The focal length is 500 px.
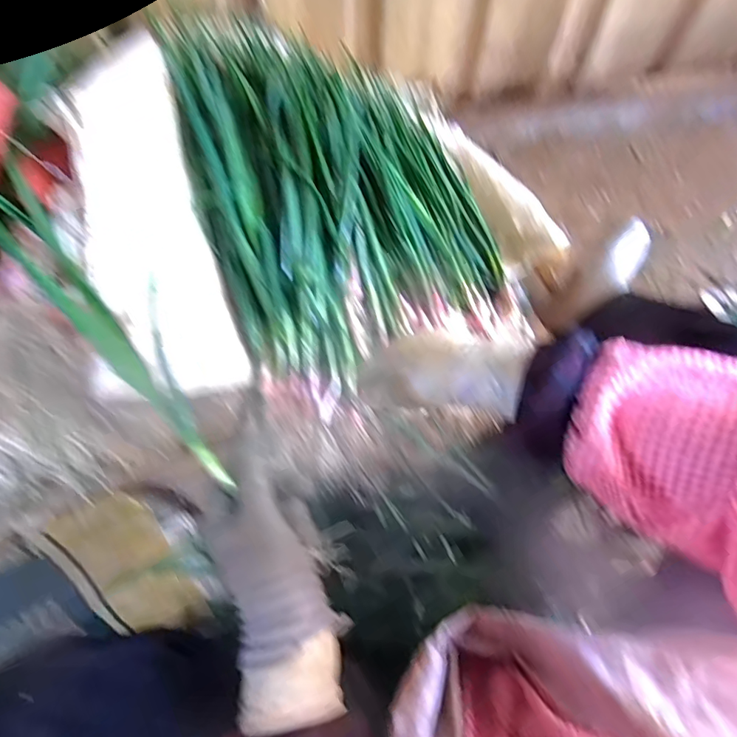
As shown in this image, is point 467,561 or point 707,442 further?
point 467,561

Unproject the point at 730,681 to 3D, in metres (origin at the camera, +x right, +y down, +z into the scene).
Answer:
(0.256, 0.221, 0.351)

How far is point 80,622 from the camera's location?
0.502 meters

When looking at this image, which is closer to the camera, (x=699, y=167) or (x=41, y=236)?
(x=41, y=236)

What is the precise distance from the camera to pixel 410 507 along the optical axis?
564 mm

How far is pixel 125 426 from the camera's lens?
0.450m

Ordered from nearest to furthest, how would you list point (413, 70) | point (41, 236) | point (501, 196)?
1. point (41, 236)
2. point (501, 196)
3. point (413, 70)

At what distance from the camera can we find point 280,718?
11.13 inches

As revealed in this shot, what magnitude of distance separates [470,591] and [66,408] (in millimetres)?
434

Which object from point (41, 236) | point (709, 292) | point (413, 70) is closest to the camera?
point (41, 236)

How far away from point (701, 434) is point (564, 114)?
1.010 m

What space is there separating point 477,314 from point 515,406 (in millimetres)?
260

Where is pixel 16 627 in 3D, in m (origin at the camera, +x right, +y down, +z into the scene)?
(-0.344, 0.253, 0.484)

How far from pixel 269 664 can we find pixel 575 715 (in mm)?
241

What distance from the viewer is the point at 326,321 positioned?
0.526 m

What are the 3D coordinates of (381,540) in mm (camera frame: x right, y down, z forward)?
(15, 196, 566)

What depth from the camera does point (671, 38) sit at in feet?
3.424

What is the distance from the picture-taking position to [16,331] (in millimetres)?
386

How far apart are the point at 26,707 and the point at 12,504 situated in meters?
0.234

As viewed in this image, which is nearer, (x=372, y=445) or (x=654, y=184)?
(x=372, y=445)

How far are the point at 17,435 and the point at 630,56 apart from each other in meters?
1.254

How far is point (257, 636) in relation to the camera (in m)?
0.304

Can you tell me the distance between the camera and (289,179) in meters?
0.537
